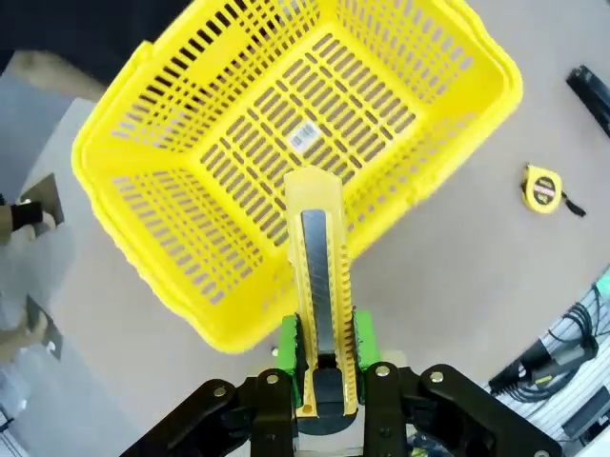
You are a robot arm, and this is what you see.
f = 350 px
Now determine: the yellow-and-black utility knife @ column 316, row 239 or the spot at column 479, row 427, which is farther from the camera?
the yellow-and-black utility knife @ column 316, row 239

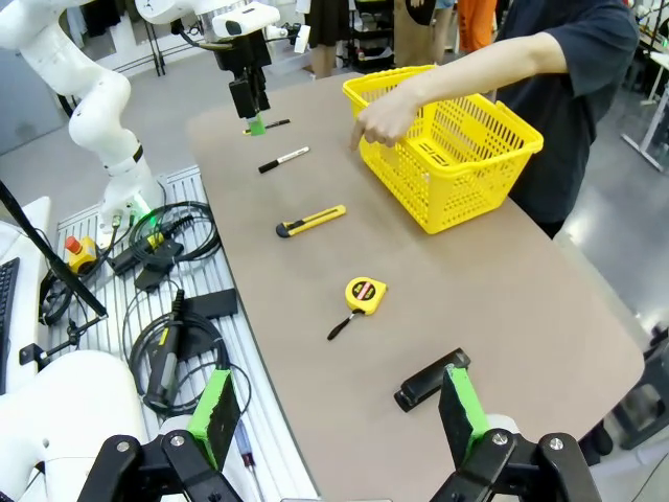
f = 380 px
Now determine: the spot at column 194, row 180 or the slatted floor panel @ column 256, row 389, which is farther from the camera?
the spot at column 194, row 180

